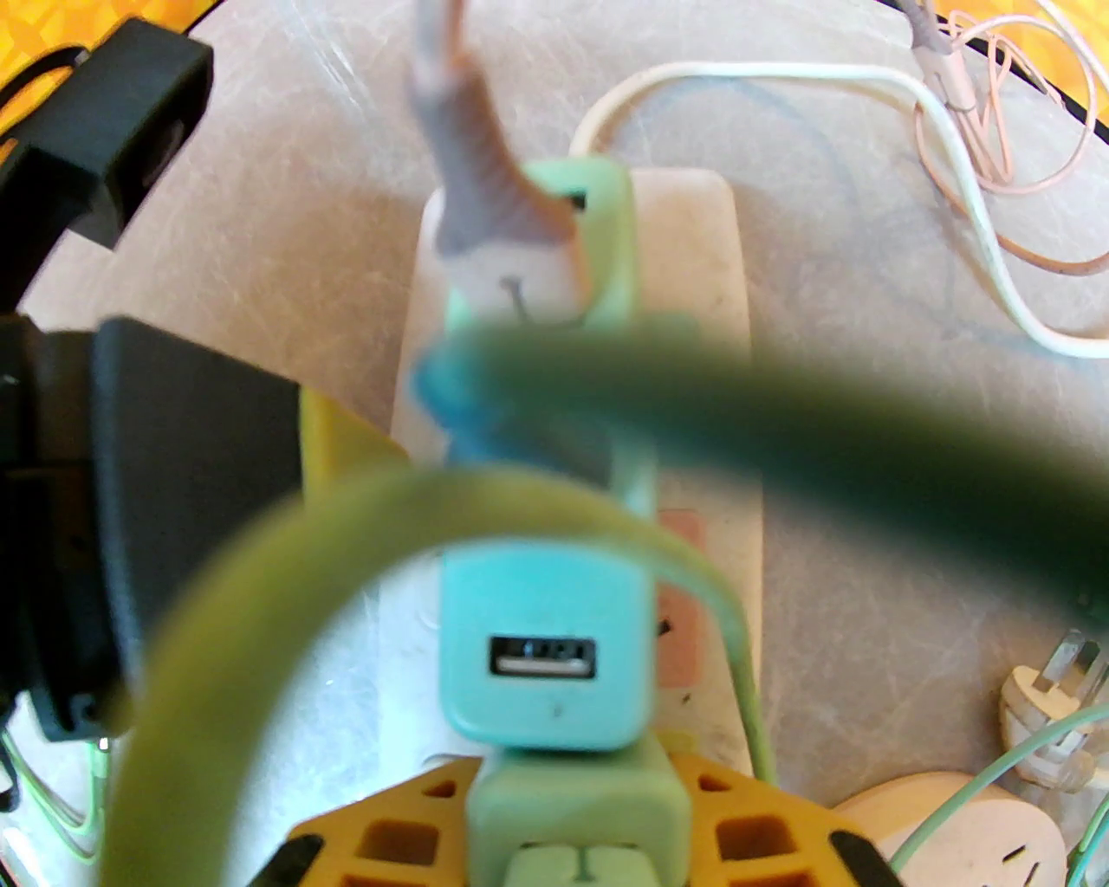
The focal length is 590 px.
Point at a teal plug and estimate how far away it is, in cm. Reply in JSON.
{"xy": [548, 649], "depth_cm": 7.4}
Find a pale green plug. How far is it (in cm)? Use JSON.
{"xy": [577, 815], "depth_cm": 5.9}
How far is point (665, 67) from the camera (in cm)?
17.3
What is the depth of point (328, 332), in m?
0.167
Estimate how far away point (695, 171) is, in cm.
15.8
